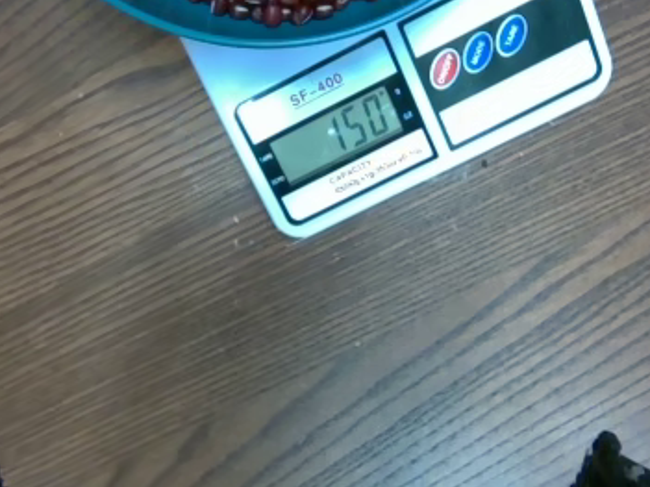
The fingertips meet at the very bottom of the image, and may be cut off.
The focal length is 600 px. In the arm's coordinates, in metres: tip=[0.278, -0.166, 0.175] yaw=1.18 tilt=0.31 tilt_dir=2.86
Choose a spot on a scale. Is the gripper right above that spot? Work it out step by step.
Scale: pixel (356, 113)
Going straight down, the gripper lands at: (310, 282)
Gap right in the picture ≈ 0.018 m
Gap up in the picture ≈ 0.074 m
Picture right, in the arm's axes = (cos(yaw), sin(yaw)) = (cos(1.18), sin(1.18)) = (0.381, 0.925)
Picture up, in the arm's axes = (-sin(yaw), cos(yaw)) = (-0.925, 0.381)
Move = gap right * picture right + gap up * picture up = 0.018 * (0.381, 0.925) + 0.074 * (-0.925, 0.381) = (-0.062, 0.045) m
Target = tip + move = (0.278, -0.166) + (-0.062, 0.045) = (0.216, -0.121) m
Length of the move = sqrt((-0.062)^2 + 0.045^2) = 0.077 m
Lined up (within 0.02 m)? 0.077 >= 0.02, so no
